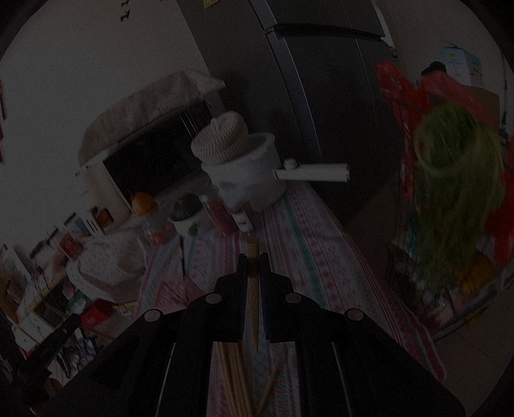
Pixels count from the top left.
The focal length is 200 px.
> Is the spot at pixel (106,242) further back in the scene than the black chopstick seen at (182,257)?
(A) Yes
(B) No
(A)
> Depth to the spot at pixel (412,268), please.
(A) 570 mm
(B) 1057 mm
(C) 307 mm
(C)
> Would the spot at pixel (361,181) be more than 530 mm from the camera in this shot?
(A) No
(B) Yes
(B)
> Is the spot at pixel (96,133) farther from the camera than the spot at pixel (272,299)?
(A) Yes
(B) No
(A)
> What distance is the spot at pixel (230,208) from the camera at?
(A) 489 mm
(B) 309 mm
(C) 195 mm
(A)
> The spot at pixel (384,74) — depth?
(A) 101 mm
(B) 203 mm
(B)
